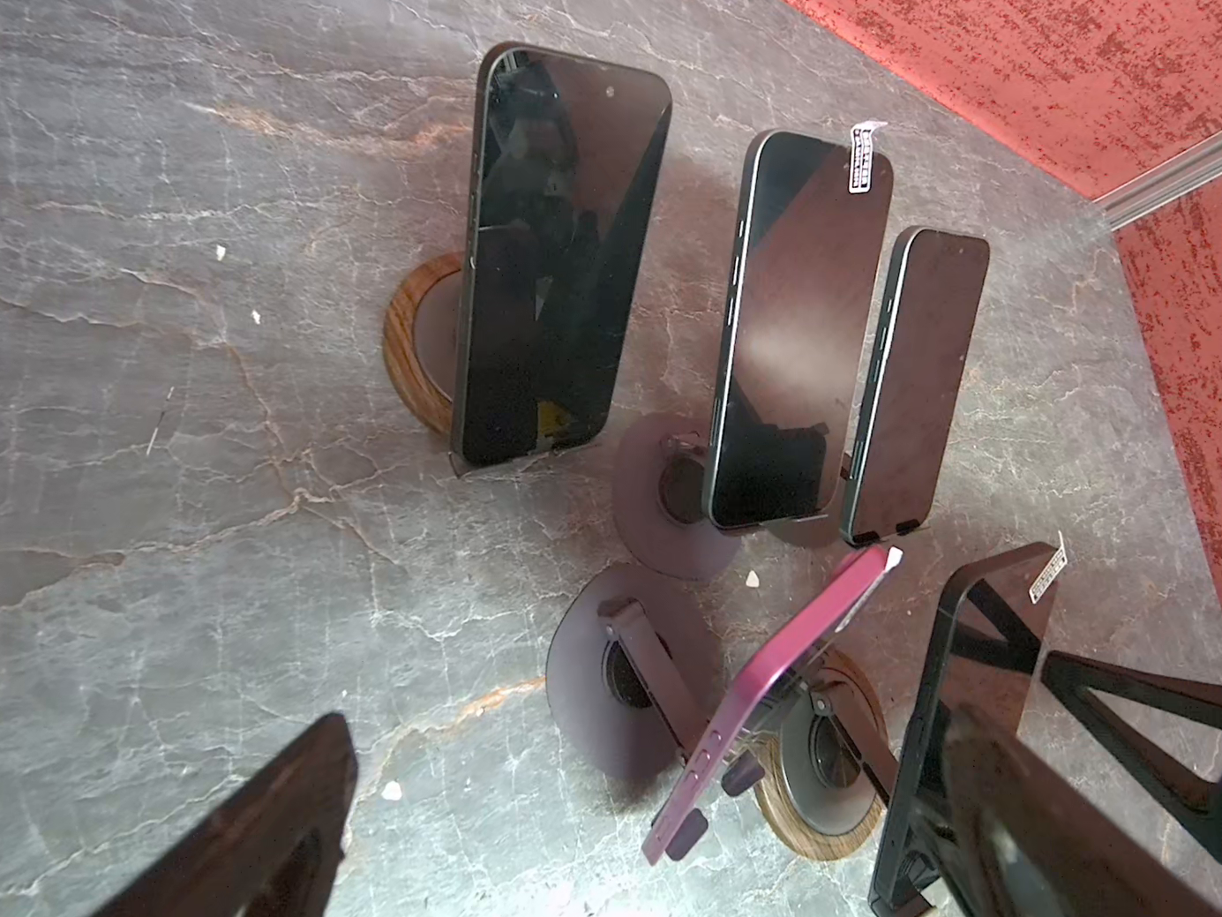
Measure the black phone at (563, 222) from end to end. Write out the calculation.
Actual size ≈ 14.4 cm
Opposite edges: (545, 449), (577, 57)
Size in the image = √((577 - 545)² + (449 - 57)²) = 393 px
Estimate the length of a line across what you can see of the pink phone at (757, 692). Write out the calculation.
Actual size ≈ 12.0 cm
Opposite edges: (656, 819), (876, 546)
Size in the image = √((876 - 656)² + (819 - 546)²) = 351 px
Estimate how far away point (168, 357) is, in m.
0.228
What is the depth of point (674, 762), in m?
0.278
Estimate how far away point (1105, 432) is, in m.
0.591
